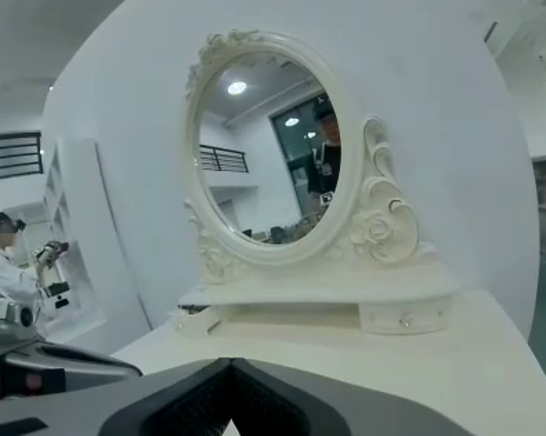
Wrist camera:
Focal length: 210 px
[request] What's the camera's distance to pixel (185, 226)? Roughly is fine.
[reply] 31 in
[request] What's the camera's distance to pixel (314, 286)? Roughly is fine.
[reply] 19 in
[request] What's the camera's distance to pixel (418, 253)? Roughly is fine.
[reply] 16 in
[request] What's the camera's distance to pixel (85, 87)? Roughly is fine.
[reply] 44 in
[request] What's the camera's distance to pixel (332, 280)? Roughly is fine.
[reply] 19 in
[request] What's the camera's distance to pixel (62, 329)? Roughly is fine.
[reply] 32 in
